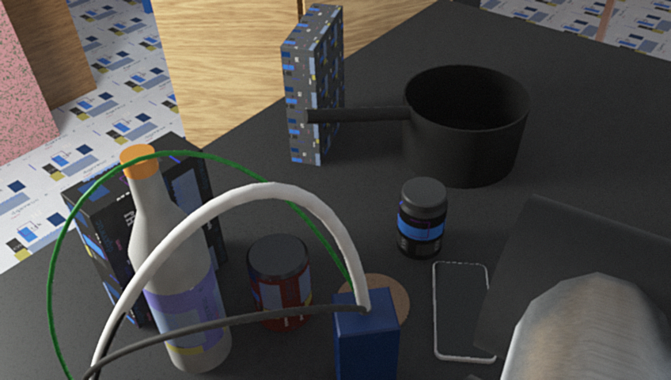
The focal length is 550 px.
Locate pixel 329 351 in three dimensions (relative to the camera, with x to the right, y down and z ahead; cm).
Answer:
(-0.7, 19.8, 67.5)

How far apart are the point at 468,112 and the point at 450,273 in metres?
0.376

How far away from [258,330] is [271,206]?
0.229m

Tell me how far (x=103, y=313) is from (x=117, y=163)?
219 millimetres

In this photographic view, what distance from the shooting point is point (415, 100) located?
38.12 inches

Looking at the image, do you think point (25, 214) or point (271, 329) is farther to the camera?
point (25, 214)

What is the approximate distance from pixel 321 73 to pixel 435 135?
0.200 meters

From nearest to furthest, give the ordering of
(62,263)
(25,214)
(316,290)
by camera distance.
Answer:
(316,290) < (62,263) < (25,214)

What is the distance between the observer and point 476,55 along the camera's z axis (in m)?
1.216

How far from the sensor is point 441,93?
99.1 cm

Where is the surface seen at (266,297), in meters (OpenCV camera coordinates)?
(-0.081, 0.126, 0.649)

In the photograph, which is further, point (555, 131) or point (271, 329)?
point (555, 131)

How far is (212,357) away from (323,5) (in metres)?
0.581

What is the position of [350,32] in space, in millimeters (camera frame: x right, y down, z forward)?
(41, -421, 1472)

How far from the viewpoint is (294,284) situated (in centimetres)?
64.0

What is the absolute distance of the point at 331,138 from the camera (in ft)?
3.221

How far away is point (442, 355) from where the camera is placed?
65.8cm

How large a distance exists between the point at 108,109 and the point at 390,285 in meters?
2.279

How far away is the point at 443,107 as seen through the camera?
39.78 inches

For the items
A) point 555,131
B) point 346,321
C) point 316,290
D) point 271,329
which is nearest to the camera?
point 346,321

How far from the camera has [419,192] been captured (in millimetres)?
725

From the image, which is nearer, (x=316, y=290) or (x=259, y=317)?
(x=259, y=317)

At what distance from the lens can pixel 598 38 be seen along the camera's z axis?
2513mm
